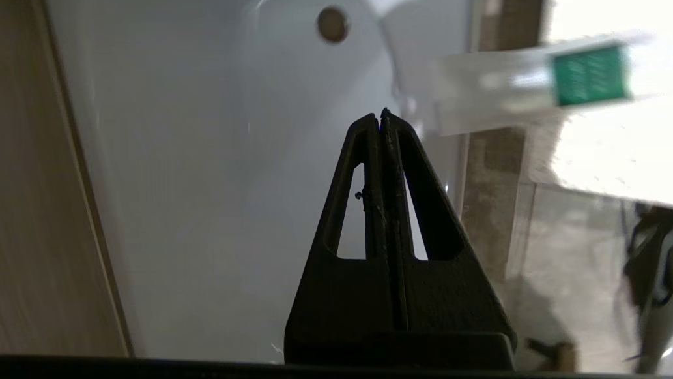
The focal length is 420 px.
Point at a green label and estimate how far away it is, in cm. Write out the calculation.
Location: (588, 70)
Opposite edges: (586, 50), (594, 101)
Size in pixels = √((594 - 586)² + (101 - 50)²) = 52 px
Actual size ≈ 2.3 cm
Distance from the camera = focal length · actual size / size in pixels = 420 · 2.3 / 52 = 18.6 cm
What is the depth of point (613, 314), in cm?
102.0
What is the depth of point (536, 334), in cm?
111.9
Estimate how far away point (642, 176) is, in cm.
18.8
